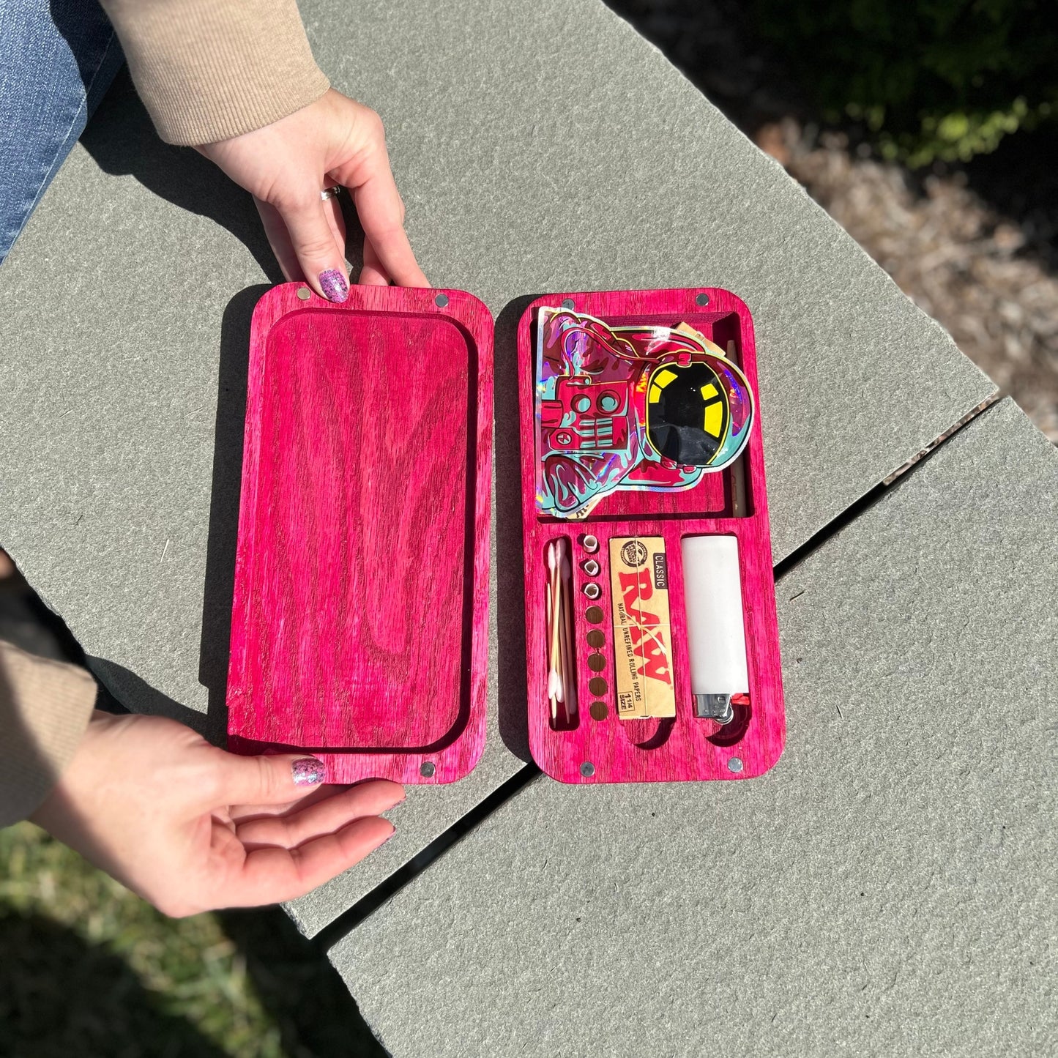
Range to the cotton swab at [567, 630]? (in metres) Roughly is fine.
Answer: Looks like 0.53 m.
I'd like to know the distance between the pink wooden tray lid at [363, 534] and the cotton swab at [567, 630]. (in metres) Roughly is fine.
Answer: About 0.10 m, straight-line.
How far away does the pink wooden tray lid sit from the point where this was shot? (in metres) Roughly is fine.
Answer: Roughly 0.54 m.
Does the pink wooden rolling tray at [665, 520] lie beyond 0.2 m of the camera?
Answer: yes
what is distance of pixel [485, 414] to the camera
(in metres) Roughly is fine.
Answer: About 0.54 m.
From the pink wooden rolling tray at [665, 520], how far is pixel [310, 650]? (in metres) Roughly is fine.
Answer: ~0.16 m
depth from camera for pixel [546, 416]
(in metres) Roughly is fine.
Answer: 0.54 m or so.
